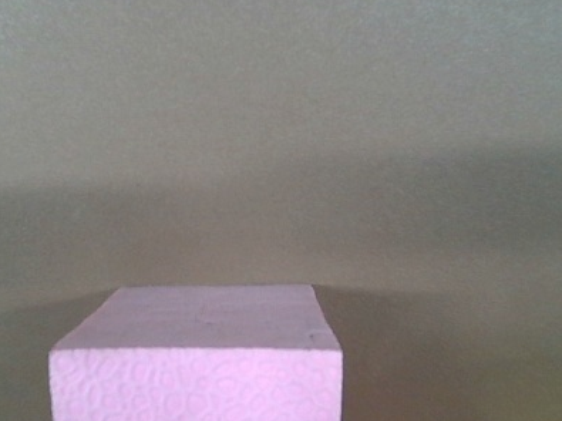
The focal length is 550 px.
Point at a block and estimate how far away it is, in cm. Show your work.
Position in the image: (198, 394)
Endpoints: (53, 418), (340, 418)
Apparent size = 340 − 53 = 287 px
Actual size ≈ 5.8 cm
Distance from the camera = focal length × actual size / apparent size = 550 × 5.8 / 287 = 11.1 cm
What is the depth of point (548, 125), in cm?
16.1
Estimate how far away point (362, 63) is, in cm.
15.7
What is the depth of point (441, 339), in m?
0.176
